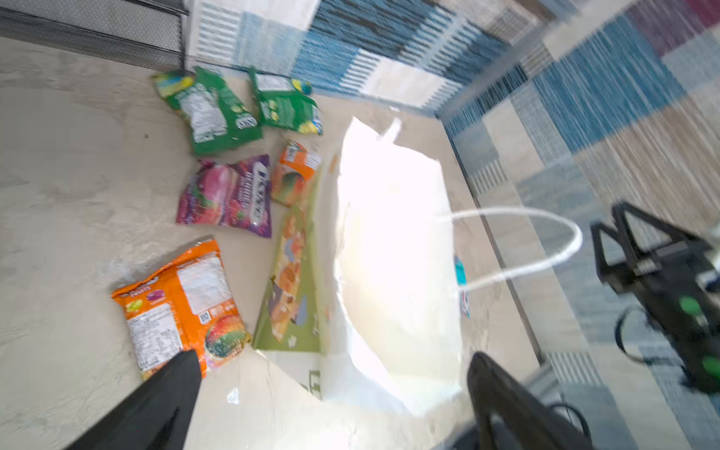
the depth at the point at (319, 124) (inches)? About 22.9 in.
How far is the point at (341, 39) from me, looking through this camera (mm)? It's 592 mm away.
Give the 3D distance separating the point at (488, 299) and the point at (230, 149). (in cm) They're about 68.6 cm apart.
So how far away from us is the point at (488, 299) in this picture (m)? 0.744 m, roughly.
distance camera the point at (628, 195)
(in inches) That's 25.6 in.
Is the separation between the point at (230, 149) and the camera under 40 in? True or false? true
